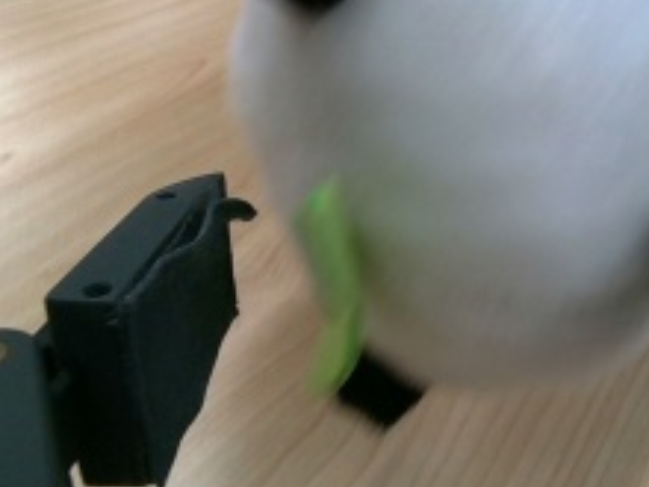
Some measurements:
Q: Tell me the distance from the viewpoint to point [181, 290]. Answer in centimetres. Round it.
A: 8
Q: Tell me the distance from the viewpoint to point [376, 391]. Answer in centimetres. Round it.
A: 20
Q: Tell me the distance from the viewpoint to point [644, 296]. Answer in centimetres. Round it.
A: 12
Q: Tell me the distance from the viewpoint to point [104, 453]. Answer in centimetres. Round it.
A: 8
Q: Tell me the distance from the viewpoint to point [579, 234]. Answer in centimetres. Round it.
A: 11
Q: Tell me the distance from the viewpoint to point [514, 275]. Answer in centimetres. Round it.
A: 12
